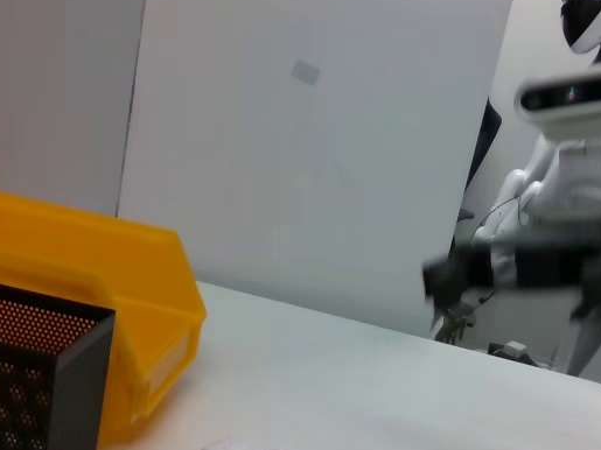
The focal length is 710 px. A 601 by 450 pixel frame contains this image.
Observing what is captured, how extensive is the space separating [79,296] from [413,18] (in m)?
0.512

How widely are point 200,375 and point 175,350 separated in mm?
94

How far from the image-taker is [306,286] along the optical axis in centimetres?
84.1

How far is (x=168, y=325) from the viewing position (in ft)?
1.749

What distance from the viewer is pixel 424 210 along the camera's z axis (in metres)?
0.810

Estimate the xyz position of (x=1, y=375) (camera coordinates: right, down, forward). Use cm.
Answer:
(-13.6, 6.9, 32.1)

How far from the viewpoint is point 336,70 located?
794 mm

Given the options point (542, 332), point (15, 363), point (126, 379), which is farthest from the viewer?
point (542, 332)

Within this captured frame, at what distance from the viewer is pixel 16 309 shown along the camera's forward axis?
388mm

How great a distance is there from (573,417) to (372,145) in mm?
348

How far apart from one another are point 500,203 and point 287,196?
1415mm

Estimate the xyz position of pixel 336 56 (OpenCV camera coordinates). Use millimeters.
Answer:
(40, -185, 791)

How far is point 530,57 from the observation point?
234.2 centimetres

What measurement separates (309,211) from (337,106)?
12.3cm

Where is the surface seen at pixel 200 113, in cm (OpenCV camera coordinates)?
(-11.6, -12.8, 82.0)

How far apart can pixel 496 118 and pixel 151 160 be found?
1.830 meters

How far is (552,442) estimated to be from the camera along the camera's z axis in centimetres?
58.4

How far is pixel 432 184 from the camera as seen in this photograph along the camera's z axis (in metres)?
0.804

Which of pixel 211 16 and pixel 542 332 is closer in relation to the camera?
pixel 211 16

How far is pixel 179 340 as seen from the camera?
19.51 inches

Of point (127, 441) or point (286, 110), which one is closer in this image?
point (127, 441)

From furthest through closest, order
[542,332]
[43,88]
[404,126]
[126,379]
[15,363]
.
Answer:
1. [542,332]
2. [404,126]
3. [43,88]
4. [126,379]
5. [15,363]

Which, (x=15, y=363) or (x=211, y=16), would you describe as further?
(x=211, y=16)
